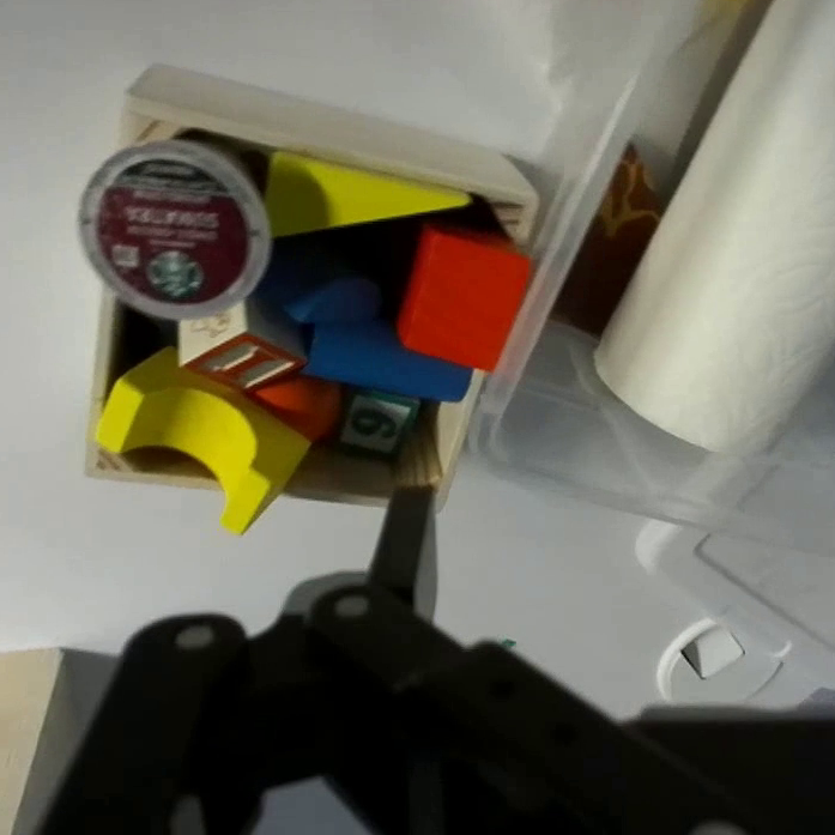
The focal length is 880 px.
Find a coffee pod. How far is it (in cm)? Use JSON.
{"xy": [174, 230], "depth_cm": 24.1}
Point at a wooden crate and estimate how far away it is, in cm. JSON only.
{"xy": [315, 128], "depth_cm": 28.3}
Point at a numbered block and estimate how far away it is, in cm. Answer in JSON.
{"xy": [379, 422], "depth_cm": 35.1}
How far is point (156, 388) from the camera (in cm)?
28.9
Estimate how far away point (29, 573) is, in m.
0.387
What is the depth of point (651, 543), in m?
0.458
